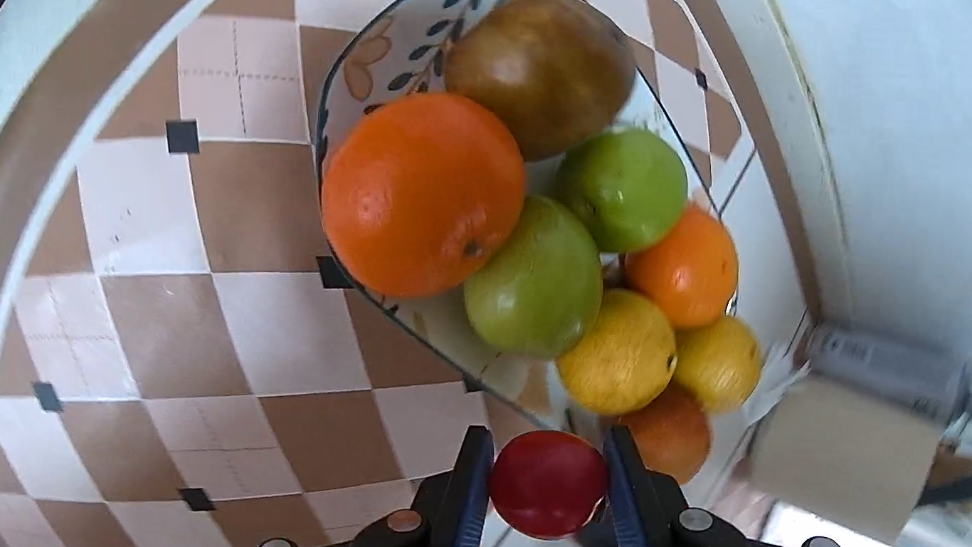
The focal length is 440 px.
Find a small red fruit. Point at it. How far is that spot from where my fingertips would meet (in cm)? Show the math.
Where the fingertips would meet: at (544, 436), depth ≈ 13.1 cm
Small red fruit: at (547, 476), depth ≈ 10.4 cm
Ahead = object depth − fingertip depth = 10.4 − 13.1 = -2.7 cm
Right of the fingertips ≈ 0.1 cm
Down from the fingertips ≈ 0.4 cm
Straight-line distance = √(ahead² + right² + down²) = √((-2.7)² + 0.1² + 0.4²) = 2.7 cm
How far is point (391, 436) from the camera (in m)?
0.184
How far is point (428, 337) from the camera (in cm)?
15.4
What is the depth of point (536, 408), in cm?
19.7
